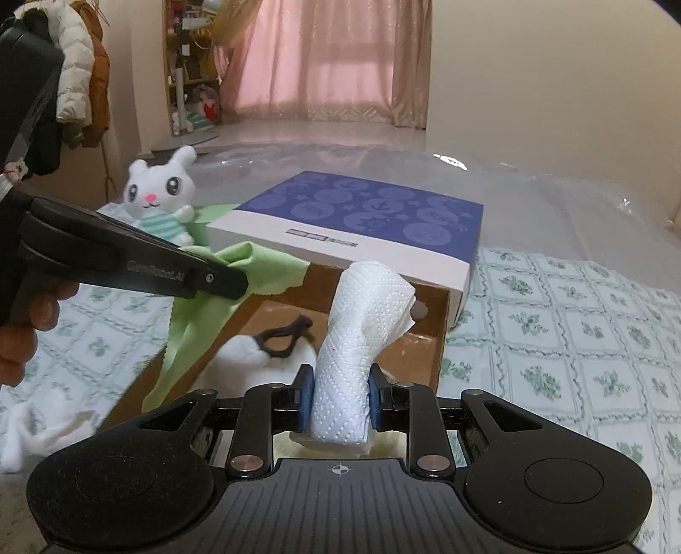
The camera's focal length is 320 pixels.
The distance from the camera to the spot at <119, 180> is 1.326 metres.
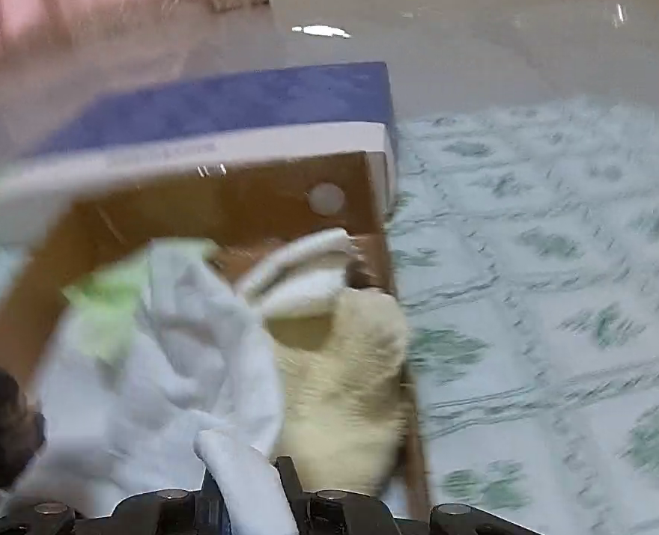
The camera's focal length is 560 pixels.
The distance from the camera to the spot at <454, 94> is 0.652 metres.
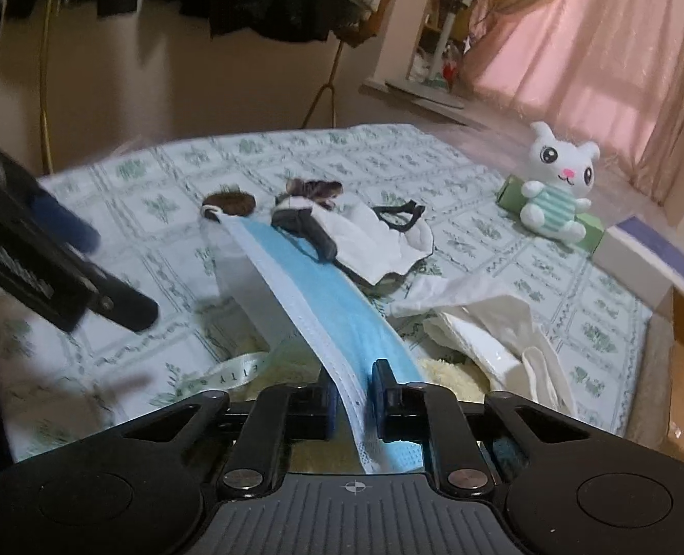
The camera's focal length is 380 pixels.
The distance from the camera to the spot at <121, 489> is 0.052 metres.
